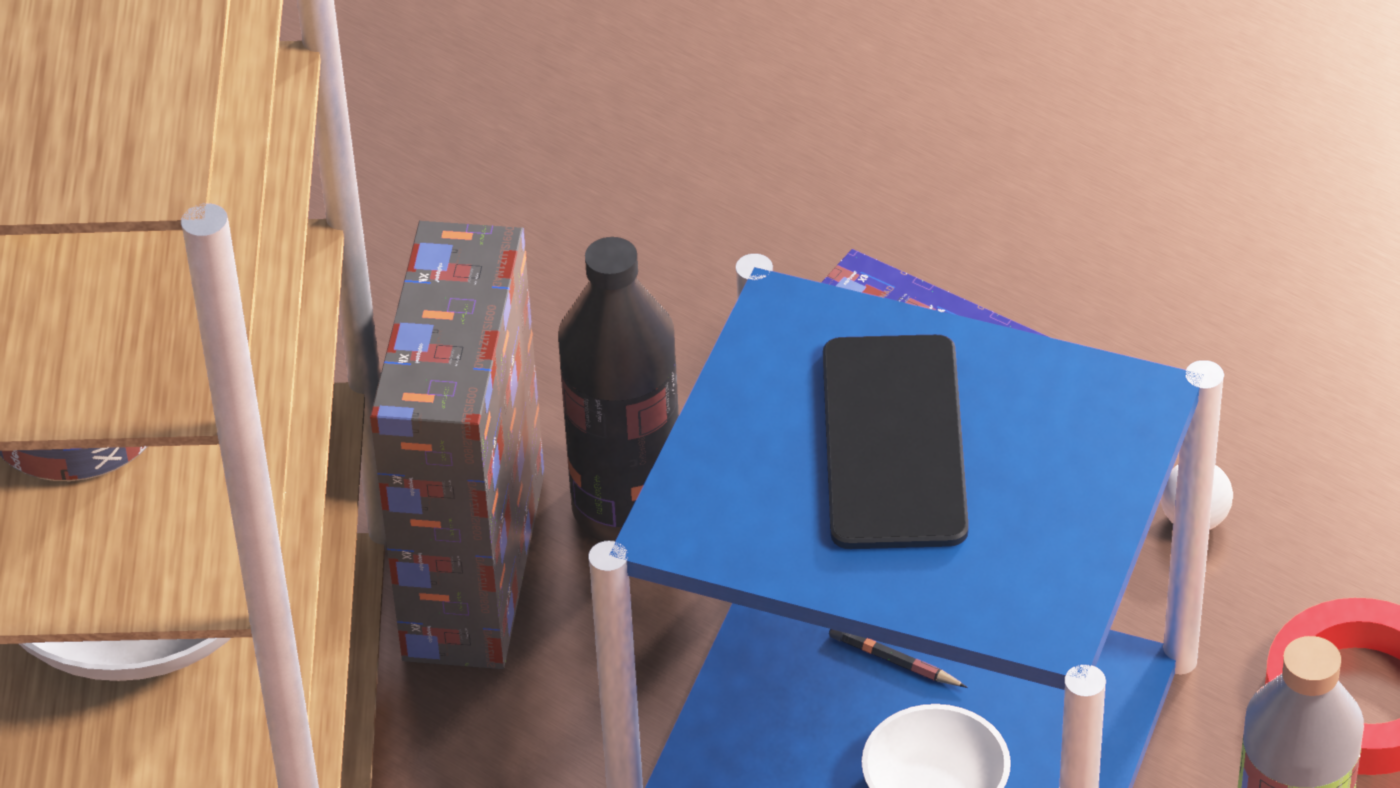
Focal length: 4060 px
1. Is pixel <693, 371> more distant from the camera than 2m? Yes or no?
Yes.
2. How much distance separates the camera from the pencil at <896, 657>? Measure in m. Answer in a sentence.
In this image, the depth of the pencil at <896, 657> is roughly 2.3m.
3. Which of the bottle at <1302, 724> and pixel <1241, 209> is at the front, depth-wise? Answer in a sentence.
Comparing how far the bottle at <1302, 724> and pixel <1241, 209> are from the camera, the nearer is the bottle at <1302, 724>.
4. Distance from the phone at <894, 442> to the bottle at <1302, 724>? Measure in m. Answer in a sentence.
Between the bottle at <1302, 724> and the phone at <894, 442>, the distance is 0.3m.
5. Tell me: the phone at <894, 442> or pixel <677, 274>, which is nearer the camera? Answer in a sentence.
Of the phone at <894, 442> and pixel <677, 274>, the one in front from the camera's view is the phone at <894, 442>.
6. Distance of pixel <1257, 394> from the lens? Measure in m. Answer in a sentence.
Along the camera's viewing axis, pixel <1257, 394> is 2.5m out.
